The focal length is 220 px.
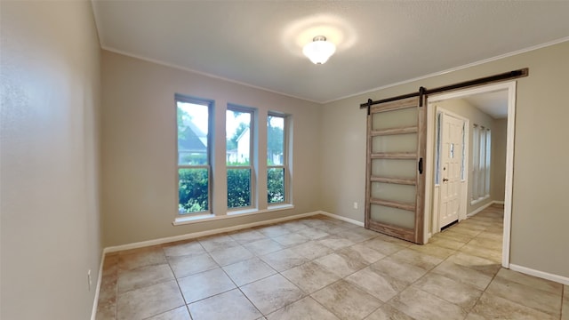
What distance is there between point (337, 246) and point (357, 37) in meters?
2.73

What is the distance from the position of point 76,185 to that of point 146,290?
4.25 ft

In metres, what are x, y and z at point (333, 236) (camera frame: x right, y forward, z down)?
(0.82, 3.64, 1.27)

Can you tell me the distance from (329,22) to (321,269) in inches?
104

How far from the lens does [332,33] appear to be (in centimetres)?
232

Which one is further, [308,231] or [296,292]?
[308,231]

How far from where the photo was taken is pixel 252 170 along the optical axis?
13.9ft

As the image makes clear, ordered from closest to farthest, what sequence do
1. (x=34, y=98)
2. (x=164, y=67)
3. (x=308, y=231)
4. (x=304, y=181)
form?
(x=34, y=98) → (x=164, y=67) → (x=308, y=231) → (x=304, y=181)

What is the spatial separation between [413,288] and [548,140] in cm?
222

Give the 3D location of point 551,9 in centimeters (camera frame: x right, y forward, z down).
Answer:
(231, 191, -130)

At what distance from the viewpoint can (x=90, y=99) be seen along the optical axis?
6.37 feet

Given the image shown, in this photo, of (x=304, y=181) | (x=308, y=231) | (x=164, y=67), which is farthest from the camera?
(x=304, y=181)

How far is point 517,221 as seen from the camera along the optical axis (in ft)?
8.57

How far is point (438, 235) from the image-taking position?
3840 millimetres

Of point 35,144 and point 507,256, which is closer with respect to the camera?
point 35,144

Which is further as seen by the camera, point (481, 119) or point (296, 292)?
point (481, 119)

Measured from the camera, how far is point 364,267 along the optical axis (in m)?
2.62

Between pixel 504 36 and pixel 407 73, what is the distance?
1121 mm

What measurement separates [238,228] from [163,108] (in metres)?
2.29

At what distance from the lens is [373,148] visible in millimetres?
4094

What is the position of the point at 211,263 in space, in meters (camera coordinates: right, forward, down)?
(-0.88, 2.65, 1.25)

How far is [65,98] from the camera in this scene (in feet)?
3.83

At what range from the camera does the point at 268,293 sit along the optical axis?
2.08m
